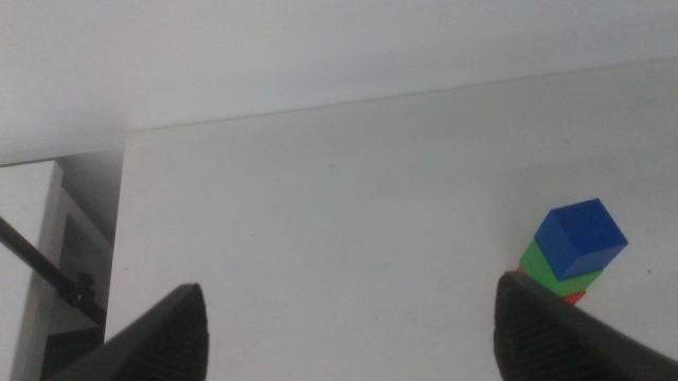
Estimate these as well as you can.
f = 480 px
### Determine the additional camera distance of the spot at pixel (78, 39) over the spot at pixel (546, 351).
About 48.6 cm.

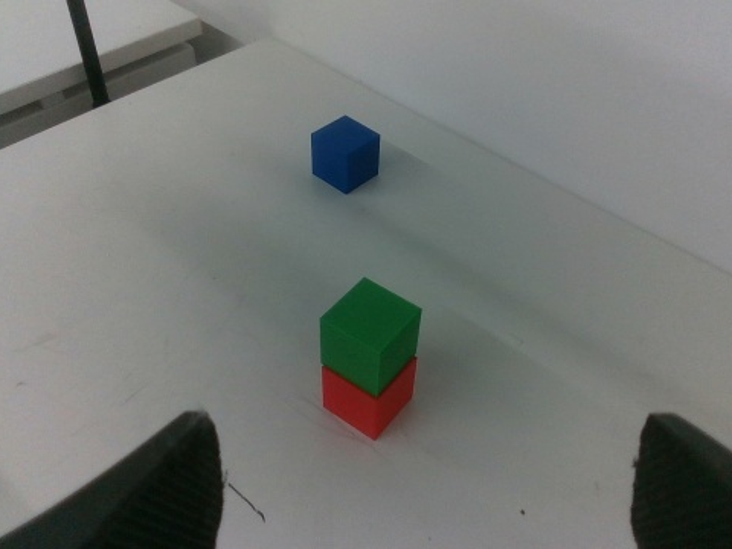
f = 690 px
### Determine the additional camera distance of the spot at pixel (534, 64) over the spot at pixel (493, 343).
About 10.9 cm.

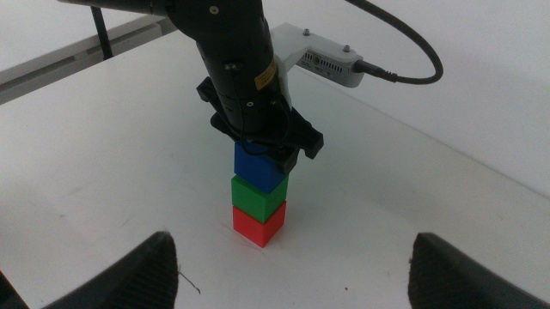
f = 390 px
### Determine the additional camera distance of the spot at pixel (448, 21) over the spot at pixel (243, 202).
About 9.9 cm.

